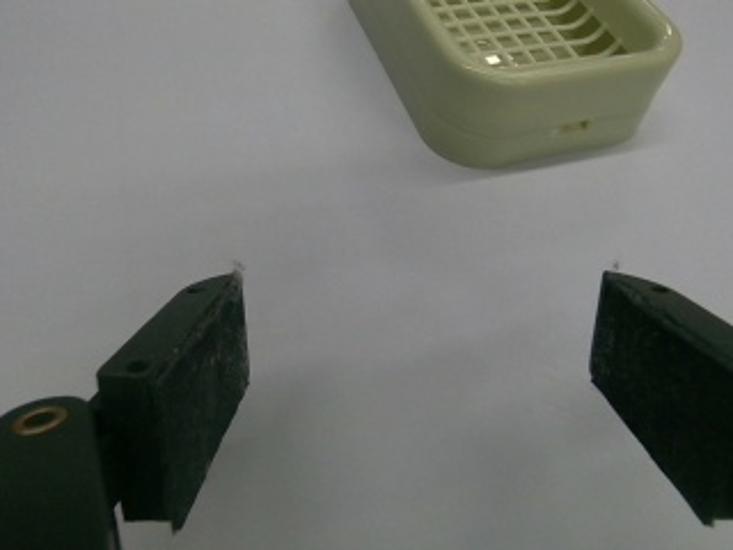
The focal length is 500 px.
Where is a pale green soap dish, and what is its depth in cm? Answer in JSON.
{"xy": [527, 76], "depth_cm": 14.3}
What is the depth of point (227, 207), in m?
0.148
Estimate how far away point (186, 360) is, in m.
0.072
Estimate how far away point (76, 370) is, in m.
0.118
